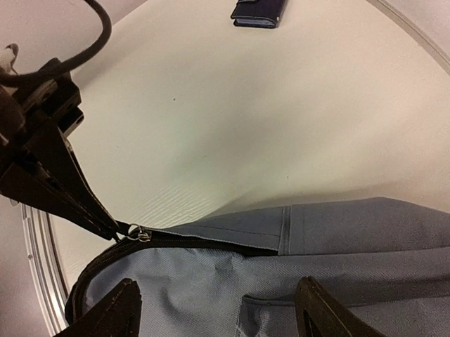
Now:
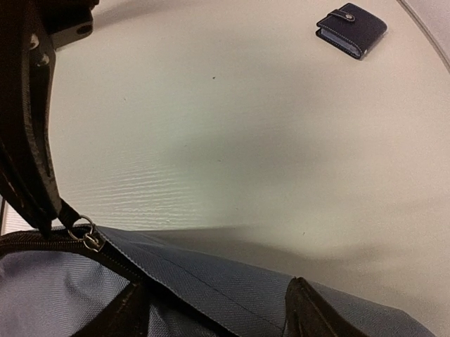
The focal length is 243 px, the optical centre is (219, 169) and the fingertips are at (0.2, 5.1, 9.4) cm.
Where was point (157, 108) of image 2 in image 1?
[144, 141]
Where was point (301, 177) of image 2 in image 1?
[269, 142]
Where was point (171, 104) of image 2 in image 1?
[153, 133]
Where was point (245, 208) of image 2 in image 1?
[238, 181]
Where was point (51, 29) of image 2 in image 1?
[64, 129]
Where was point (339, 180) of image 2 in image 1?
[298, 131]
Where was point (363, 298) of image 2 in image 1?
[347, 199]
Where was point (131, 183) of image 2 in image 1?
[152, 203]
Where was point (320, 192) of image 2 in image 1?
[287, 145]
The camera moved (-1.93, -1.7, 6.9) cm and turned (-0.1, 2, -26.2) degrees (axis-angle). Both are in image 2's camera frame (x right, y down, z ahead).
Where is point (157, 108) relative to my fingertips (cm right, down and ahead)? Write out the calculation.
Same point in image 1: (144, 141)
Lens distortion: small
Without the rotation = (144, 141) rotated by (0.1, -2, 26.2) degrees = (155, 108)
Disparity in x = 155 − 157 = -2 px, too small to triangulate
Depth by eye ≈ 27.6 cm
Right of the camera ≈ -7.5 cm
Down from the camera ≈ -7.2 cm
Offset = (right, down, depth) − fingertips = (-7.5, -7.2, 27.6) − (0.2, 5.1, 9.4) = (-7.7, -12.3, 18.2) cm
Would the fingertips close on that exact spot? no
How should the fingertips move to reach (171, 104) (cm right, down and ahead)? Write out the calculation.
Same point in image 1: (153, 133)
Lens distortion: small
Without the rotation = (153, 133) rotated by (0.1, -2, 26.2) degrees = (167, 105)
Disparity in x = 167 − 171 = -4 px, too small to triangulate
Depth by eye ≈ 27.5 cm
Right of the camera ≈ -5.7 cm
Down from the camera ≈ -7.7 cm
Offset = (right, down, depth) − fingertips = (-5.7, -7.7, 27.5) − (0.2, 5.1, 9.4) = (-5.9, -12.8, 18.1) cm
Would the fingertips close on that exact spot? no
